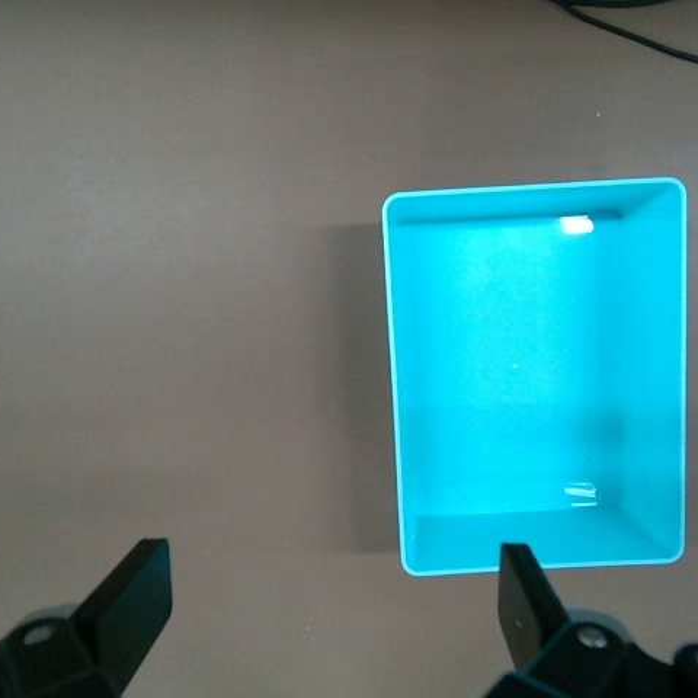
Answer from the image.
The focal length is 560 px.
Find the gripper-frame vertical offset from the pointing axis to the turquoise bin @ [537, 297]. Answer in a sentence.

Jog 0.07 m up.

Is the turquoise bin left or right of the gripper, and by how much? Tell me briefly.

Estimate: 0.17 m to the right.

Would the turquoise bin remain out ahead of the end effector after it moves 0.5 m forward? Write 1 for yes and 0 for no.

0

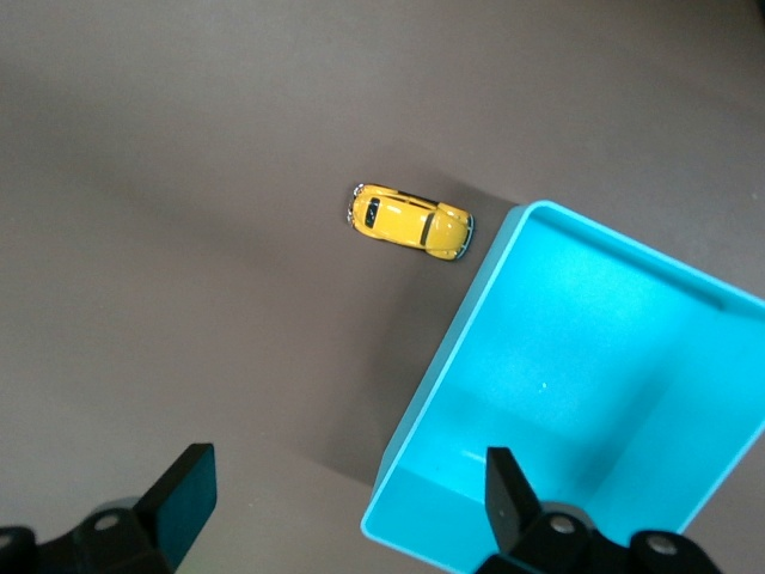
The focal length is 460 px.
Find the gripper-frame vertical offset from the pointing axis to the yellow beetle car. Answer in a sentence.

Jog 0.10 m up.

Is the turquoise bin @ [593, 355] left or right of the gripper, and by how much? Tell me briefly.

Estimate: 0.21 m to the right.

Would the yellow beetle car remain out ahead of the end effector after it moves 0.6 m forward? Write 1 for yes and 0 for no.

0

